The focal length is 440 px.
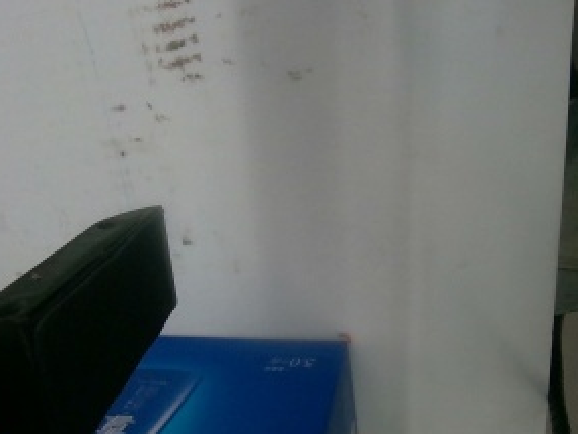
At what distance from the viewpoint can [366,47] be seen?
0.256 metres

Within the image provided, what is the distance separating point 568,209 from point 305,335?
254 mm

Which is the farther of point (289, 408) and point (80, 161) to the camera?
point (80, 161)

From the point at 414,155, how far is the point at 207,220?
15.1 centimetres

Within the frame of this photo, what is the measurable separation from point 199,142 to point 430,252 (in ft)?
0.565

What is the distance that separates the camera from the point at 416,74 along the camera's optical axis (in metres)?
0.253

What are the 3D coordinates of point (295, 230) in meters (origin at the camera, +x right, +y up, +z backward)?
(0.005, -0.009, -0.307)

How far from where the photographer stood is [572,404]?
97.7 centimetres

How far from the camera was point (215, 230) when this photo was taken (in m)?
0.323

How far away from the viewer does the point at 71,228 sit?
1.161ft

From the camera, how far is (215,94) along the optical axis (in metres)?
0.290

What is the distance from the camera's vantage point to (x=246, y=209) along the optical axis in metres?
0.311

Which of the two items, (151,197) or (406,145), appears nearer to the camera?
(406,145)

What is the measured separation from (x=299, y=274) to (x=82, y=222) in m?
0.170

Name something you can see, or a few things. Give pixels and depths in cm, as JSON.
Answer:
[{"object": "blue box", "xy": [248, 394], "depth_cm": 28.2}]

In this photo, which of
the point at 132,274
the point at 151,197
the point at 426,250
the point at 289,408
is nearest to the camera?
the point at 132,274

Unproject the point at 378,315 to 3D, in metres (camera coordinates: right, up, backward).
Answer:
(0.065, -0.071, -0.312)

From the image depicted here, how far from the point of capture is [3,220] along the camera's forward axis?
1.209ft
